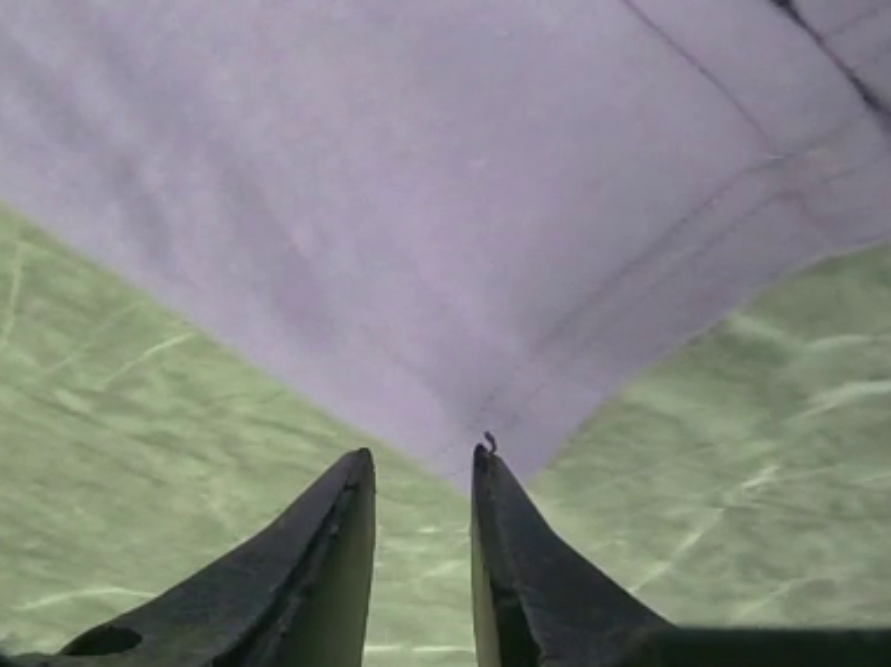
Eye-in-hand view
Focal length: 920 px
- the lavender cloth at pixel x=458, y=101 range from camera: 15.5 centimetres
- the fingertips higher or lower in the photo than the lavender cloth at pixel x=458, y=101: lower
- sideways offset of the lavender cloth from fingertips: right by 0.6 centimetres
